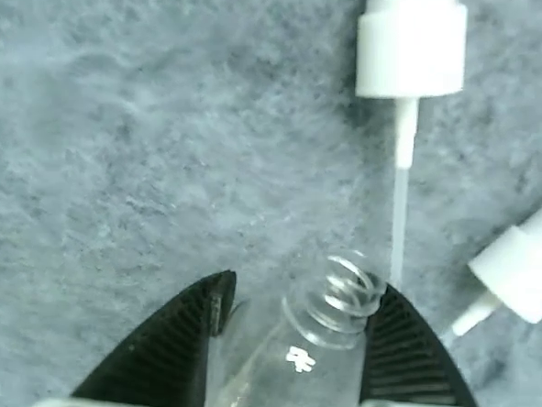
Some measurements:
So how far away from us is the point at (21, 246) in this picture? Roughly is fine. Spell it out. thirteen centimetres
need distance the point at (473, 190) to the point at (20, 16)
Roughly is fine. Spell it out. twelve centimetres
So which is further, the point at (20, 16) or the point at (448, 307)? the point at (448, 307)
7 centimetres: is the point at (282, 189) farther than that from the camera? yes
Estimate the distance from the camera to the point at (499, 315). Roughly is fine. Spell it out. thirteen centimetres
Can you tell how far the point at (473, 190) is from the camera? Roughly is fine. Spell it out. eleven centimetres
